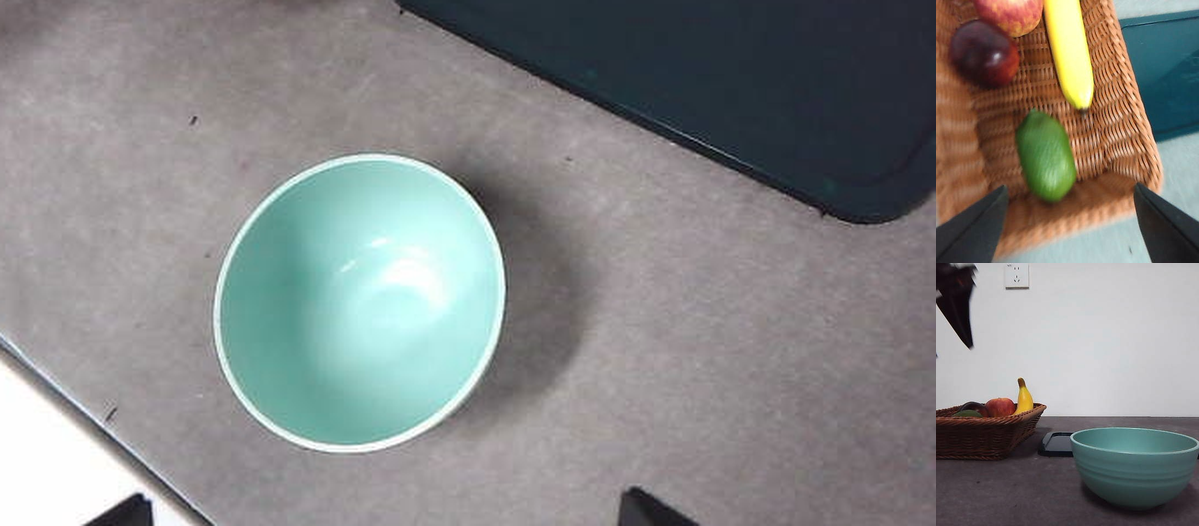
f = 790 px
Where is the dark tray located at 690,31 relative to my fingertips, in my own frame? I need it in inches. right 5.2 inches, up 2.6 inches, forward 10.5 inches
Measure how far the teal bowl located at 360,300 is from the gripper's fingertips. I need it in inches. 9.8 inches
